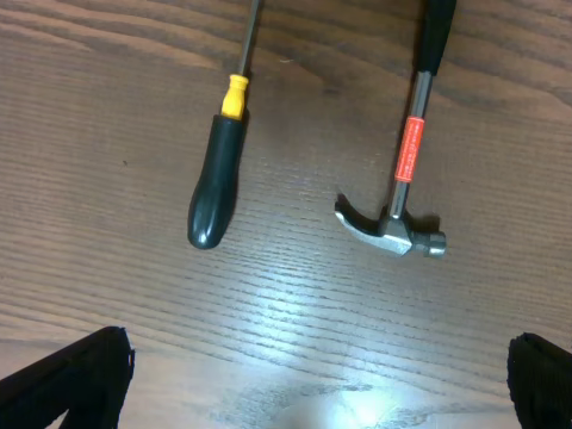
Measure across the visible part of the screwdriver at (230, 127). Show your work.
True span ≈ 12.5 cm
Opposite edges: (201, 248), (254, 35)
Span in the image = sqrt((254 - 201)^2 + (248 - 35)^2) = 219 px
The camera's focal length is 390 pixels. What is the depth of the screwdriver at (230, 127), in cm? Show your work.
Depth = focal length * true span / span in the image = 390 * 12.5 / 219 = 22.3 cm
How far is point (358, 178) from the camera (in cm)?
23.0
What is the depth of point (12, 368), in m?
0.26
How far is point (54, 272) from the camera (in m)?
0.25
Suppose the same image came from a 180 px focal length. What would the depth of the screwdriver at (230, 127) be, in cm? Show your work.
Depth = focal length * true span / span in the image = 180 * 12.5 / 219 = 10.3 cm
